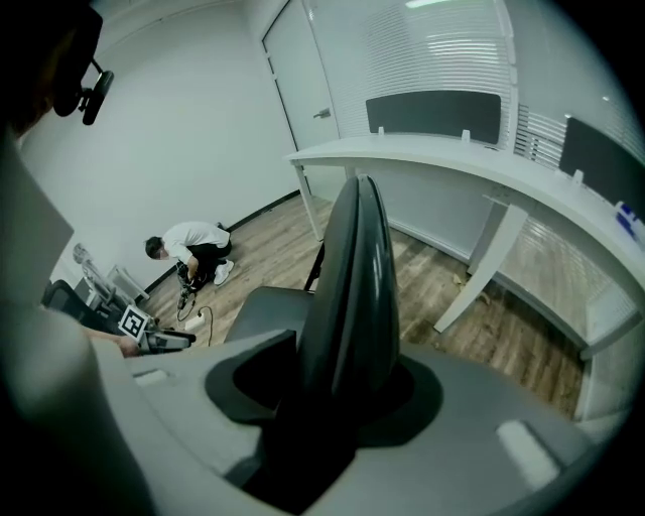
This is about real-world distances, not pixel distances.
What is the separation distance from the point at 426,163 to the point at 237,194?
7.281 feet

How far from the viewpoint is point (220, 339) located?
0.878m

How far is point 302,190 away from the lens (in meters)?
1.056

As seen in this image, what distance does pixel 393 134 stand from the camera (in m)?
0.744

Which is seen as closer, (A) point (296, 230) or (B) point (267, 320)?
(B) point (267, 320)

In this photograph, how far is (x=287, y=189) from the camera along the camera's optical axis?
7.330ft

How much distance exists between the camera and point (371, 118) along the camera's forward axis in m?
0.783

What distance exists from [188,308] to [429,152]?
196.4 centimetres

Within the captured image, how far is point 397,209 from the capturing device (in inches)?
45.60

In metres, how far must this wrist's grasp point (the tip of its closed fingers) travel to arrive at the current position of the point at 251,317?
0.492

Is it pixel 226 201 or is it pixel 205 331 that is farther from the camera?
pixel 226 201

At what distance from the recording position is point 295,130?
1.575 metres

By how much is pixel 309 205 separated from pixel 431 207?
892mm

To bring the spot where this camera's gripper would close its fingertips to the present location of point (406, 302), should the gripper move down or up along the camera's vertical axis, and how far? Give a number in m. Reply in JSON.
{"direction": "down", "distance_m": 0.210}

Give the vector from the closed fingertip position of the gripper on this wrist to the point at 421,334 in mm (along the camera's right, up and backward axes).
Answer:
(508, -342, -550)

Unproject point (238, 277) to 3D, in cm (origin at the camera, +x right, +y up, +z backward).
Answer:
(-79.5, -18.7, -129.3)

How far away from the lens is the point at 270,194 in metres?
2.120

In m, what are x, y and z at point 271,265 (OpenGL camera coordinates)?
(-0.467, -0.072, -1.304)

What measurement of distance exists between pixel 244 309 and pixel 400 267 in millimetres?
953

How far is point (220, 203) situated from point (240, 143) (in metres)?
0.829

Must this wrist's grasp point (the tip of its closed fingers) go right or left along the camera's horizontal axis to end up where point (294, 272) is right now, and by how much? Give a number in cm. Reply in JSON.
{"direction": "left", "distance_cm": 22.6}

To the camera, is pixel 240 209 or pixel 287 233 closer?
pixel 287 233

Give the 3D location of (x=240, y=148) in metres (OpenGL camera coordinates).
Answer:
(-1.079, 1.400, -1.565)

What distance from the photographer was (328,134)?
122.7 centimetres

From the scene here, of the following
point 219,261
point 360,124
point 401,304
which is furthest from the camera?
point 219,261

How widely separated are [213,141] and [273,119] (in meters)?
0.838

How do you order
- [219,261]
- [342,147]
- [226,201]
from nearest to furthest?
[342,147] → [219,261] → [226,201]
